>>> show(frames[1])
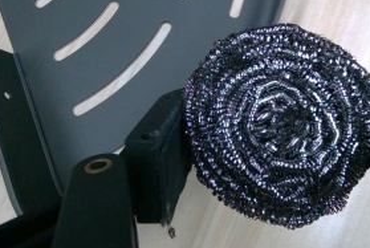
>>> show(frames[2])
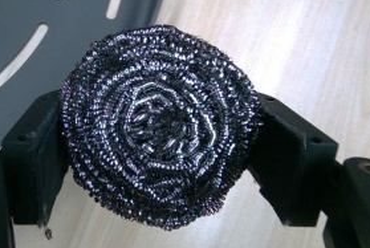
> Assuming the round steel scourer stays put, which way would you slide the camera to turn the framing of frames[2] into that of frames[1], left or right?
Left.
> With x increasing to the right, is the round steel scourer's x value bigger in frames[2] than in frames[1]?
No.
